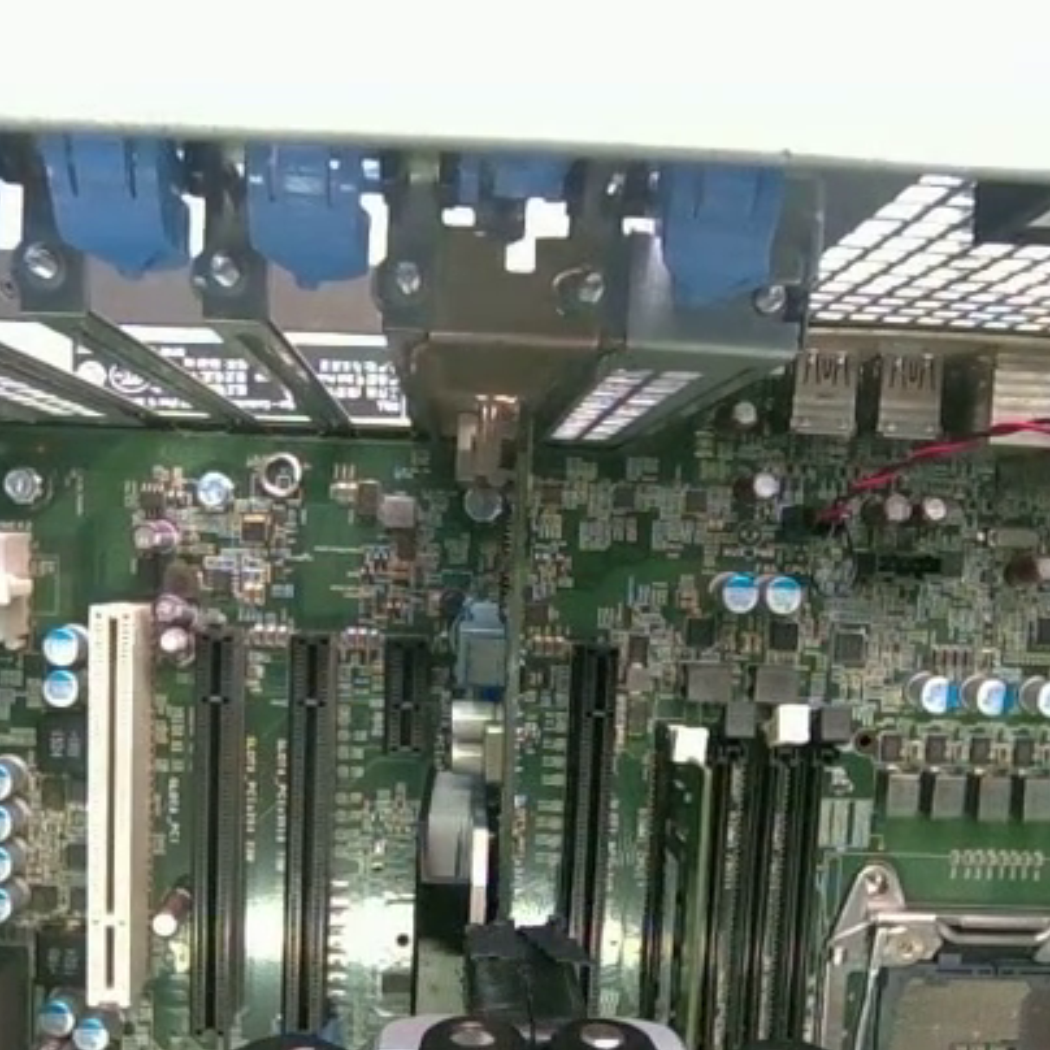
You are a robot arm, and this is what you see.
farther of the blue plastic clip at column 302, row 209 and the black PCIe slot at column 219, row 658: black PCIe slot
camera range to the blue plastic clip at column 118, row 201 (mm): 100
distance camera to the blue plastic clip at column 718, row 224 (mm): 101
